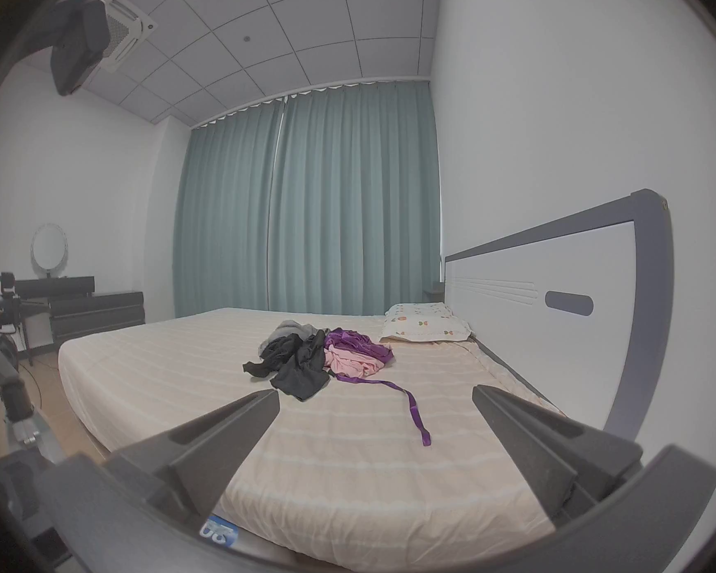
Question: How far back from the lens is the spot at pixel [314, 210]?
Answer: About 2007 mm from the camera.

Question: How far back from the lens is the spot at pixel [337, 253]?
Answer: About 1994 mm from the camera.

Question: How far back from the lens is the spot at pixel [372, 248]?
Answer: About 1939 mm from the camera.

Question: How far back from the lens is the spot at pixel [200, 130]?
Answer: About 2249 mm from the camera.

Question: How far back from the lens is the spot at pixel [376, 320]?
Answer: About 1443 mm from the camera.

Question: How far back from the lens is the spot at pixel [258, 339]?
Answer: About 991 mm from the camera.

